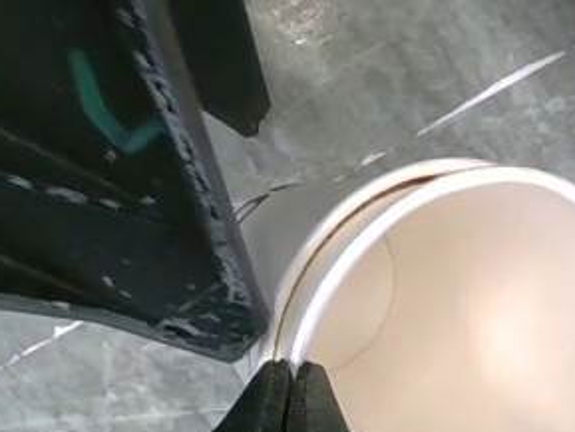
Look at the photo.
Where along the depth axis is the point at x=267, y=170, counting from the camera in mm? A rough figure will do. 305
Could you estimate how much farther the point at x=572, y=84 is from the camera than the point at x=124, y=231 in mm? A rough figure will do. 175
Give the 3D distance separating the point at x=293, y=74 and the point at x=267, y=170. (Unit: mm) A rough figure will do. 37
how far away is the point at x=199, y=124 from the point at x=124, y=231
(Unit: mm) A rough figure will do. 22
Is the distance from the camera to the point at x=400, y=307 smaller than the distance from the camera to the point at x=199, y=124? No.
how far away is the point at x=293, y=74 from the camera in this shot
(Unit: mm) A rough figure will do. 301
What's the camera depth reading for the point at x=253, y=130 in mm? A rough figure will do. 223
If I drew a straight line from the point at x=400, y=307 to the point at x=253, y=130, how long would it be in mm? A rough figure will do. 64
